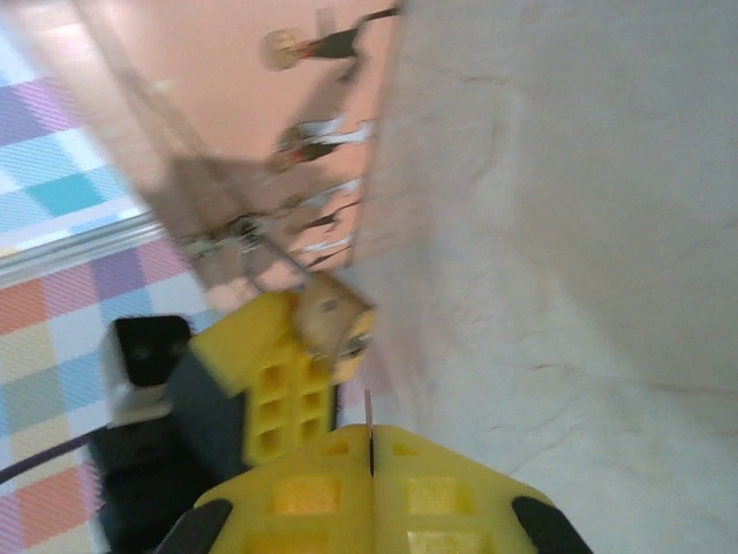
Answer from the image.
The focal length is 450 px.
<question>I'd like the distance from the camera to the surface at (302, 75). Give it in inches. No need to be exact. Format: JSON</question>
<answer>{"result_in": 5}</answer>
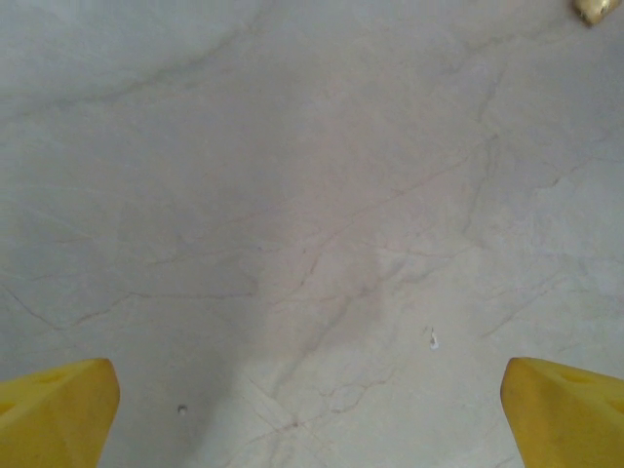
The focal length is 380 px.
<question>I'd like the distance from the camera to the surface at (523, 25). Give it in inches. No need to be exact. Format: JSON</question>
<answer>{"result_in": 13}</answer>
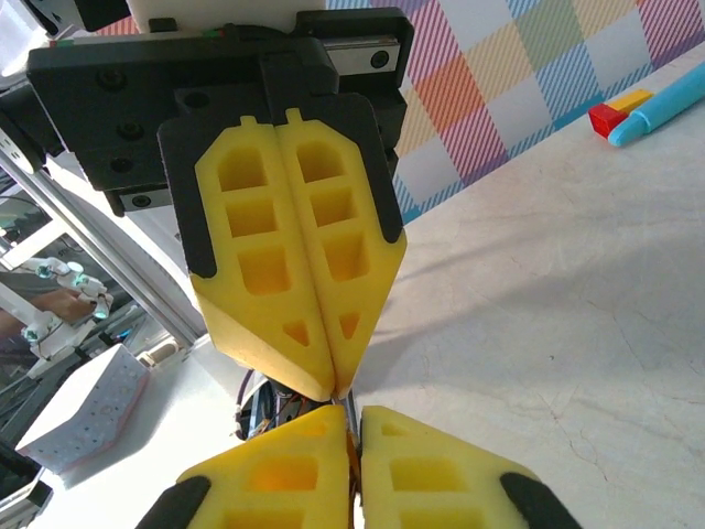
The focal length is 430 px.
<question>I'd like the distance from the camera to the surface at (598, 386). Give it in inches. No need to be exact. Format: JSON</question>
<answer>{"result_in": 12}</answer>
